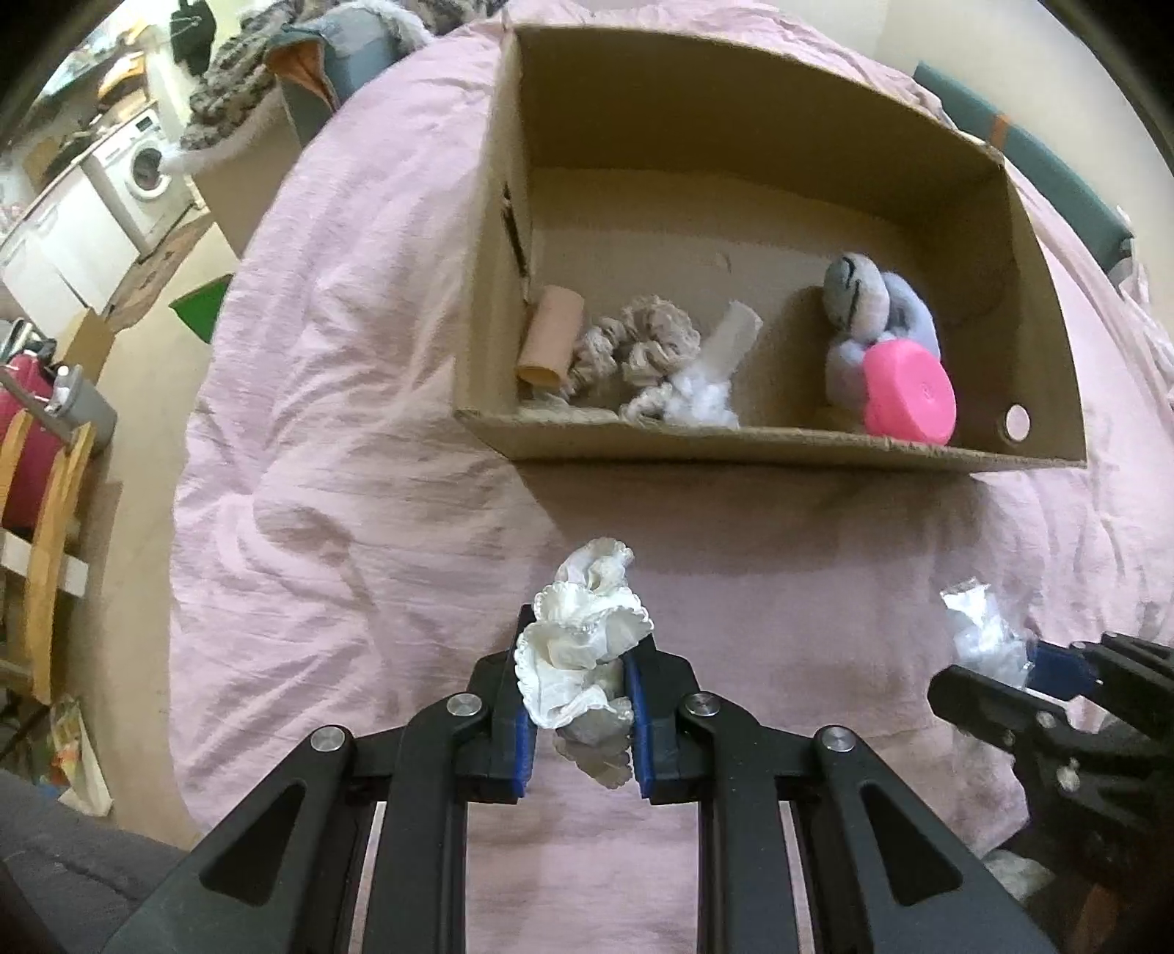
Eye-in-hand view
<question>Pushing the pink round lid at 910,392 away from the beige scrunchie at 638,348: left or right, camera view?
a: right
b: left</question>
<answer>a</answer>
<question>If the image were flipped vertically, which would be further left, the white frilly scrunchie at 582,646 or the blue-grey plush toy at 872,315?
a: the blue-grey plush toy
b: the white frilly scrunchie</question>
<answer>b</answer>
<question>If a level laser beam moves downward across the image from its top, which of the blue-grey plush toy at 872,315 or the white frilly scrunchie at 582,646 does it cross first?
a: the white frilly scrunchie
b: the blue-grey plush toy</question>
<answer>b</answer>
<question>Which side of the blue-grey plush toy at 872,315 needs a block so the pink bedcover at 330,470 can't slide sideways into it, right or left, from the camera's view?
a: right
b: left</question>
<answer>b</answer>
<question>In a horizontally flipped print of this photo, which half, left or right, should you tell a friend to check for the pink bedcover at 330,470?
a: right
b: left</question>
<answer>a</answer>
<question>Is the pink round lid at 910,392 closest to the right or left edge of the photo?
a: right
b: left</question>
<answer>a</answer>
